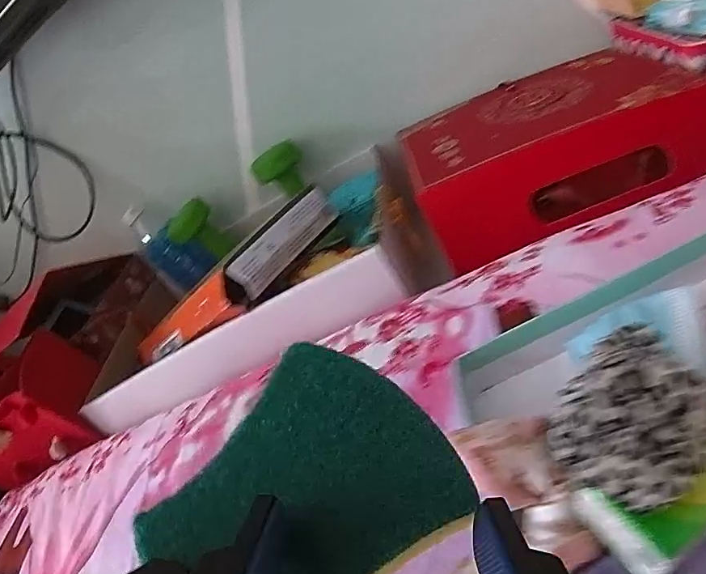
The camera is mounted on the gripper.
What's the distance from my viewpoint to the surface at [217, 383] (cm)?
It's 48.5 cm away.
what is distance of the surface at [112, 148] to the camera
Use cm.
68.8 cm.
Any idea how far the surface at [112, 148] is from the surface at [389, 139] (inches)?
It's about 16.4 in.
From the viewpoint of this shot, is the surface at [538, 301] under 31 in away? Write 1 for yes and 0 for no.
1
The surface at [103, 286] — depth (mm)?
I'd estimate 752 mm.
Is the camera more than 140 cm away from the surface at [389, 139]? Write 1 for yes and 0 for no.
0
